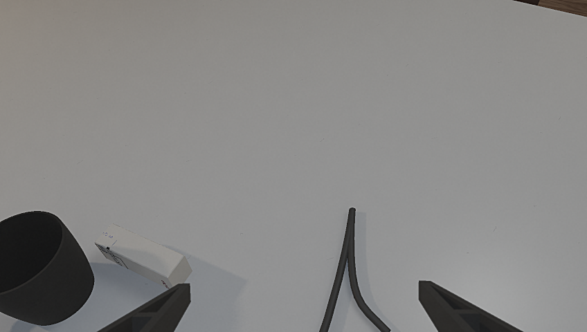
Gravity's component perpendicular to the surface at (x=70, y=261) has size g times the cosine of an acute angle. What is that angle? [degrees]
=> 88°
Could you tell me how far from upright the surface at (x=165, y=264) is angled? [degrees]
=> 90°
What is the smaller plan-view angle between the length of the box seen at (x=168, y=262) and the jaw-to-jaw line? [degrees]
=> 26°
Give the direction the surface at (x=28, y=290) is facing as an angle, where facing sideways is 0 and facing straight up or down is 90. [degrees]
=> 1°
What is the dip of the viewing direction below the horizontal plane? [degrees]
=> 46°
